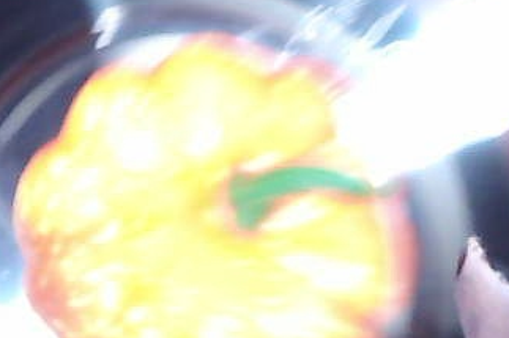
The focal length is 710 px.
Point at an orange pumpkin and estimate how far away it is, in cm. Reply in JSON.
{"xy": [218, 272], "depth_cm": 12.8}
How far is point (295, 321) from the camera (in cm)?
12.6
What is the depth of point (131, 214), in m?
0.131
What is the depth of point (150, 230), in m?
0.131
